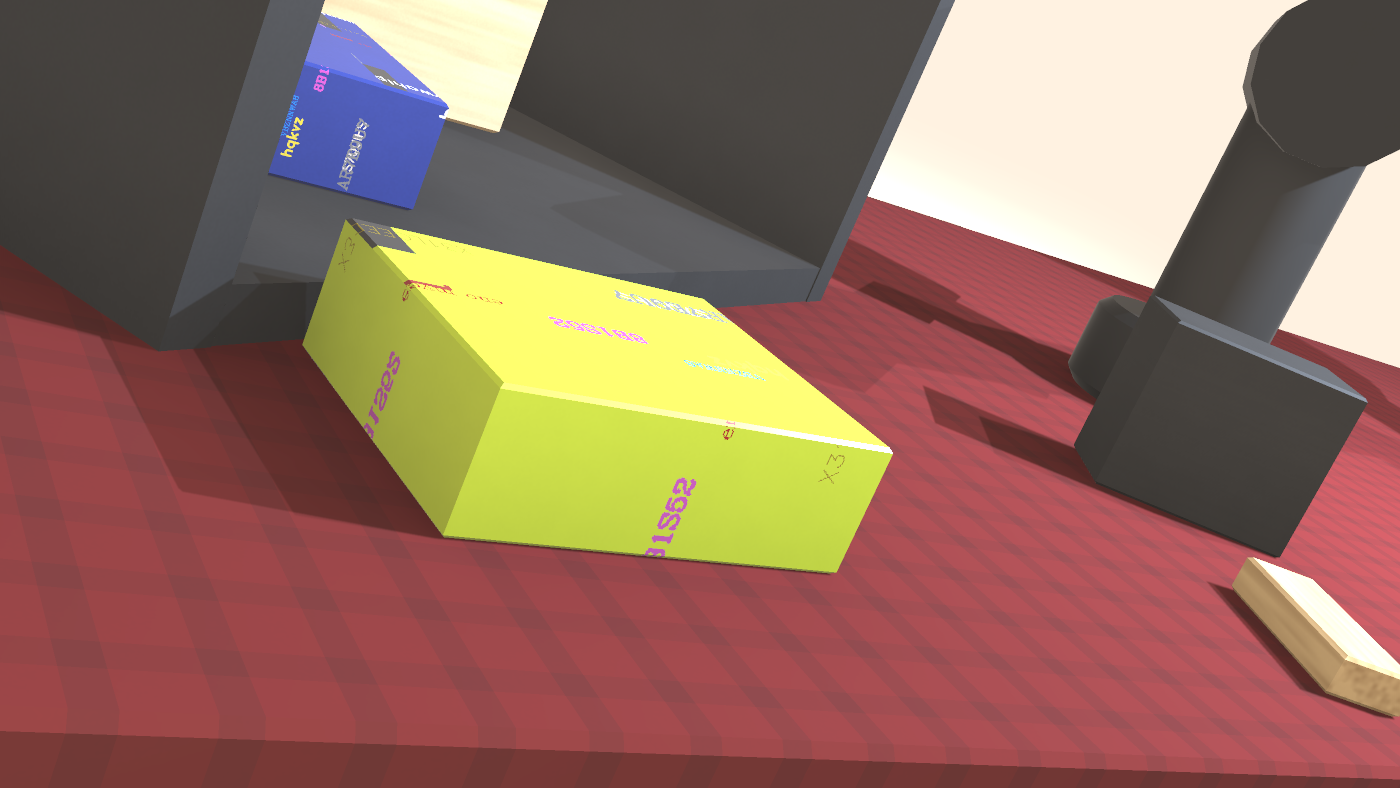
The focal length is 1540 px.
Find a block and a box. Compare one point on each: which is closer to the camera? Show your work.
Block: at (1321, 636), depth ≈ 37.2 cm
Box: at (584, 409), depth ≈ 25.6 cm
Compare the depths: 25.6 < 37.2
Closer to the camera: box
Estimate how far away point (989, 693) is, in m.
0.285
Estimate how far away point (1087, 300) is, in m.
0.838
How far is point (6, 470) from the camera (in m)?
0.218
